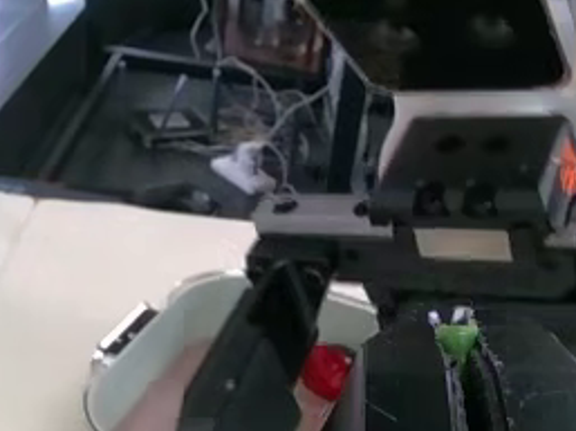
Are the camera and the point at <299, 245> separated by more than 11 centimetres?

yes

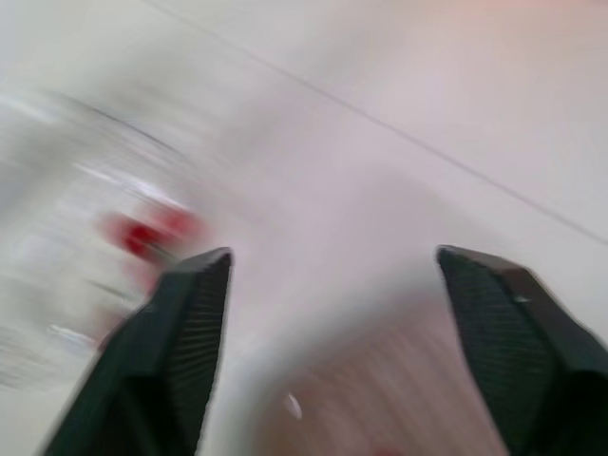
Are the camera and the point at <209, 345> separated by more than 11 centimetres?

no

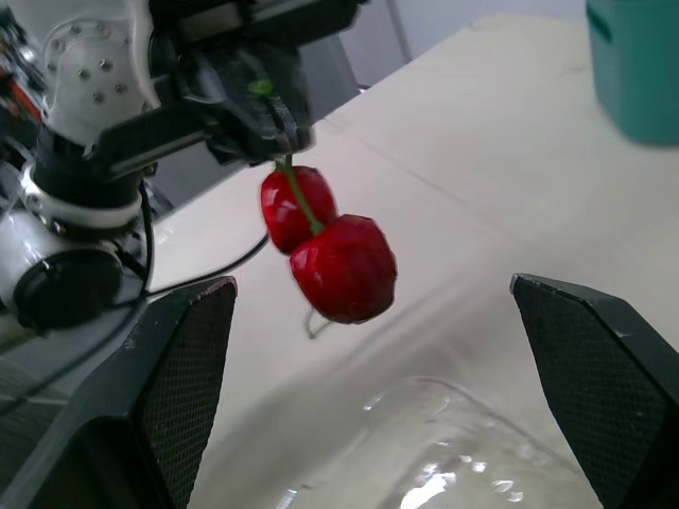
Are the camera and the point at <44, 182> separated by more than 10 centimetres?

yes

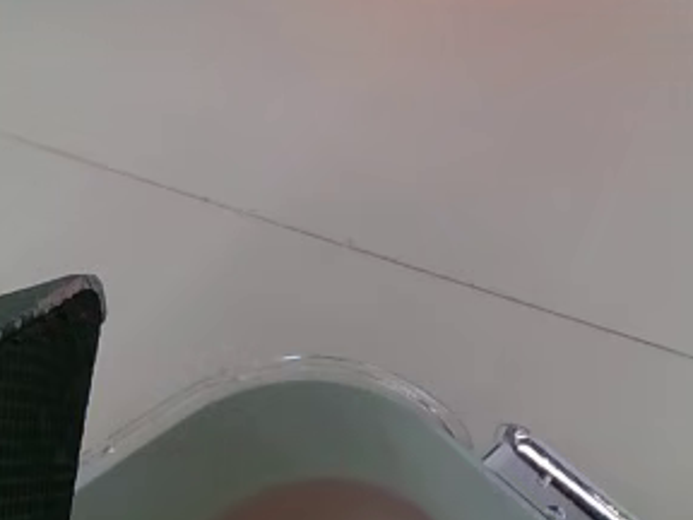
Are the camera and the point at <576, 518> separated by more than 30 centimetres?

no

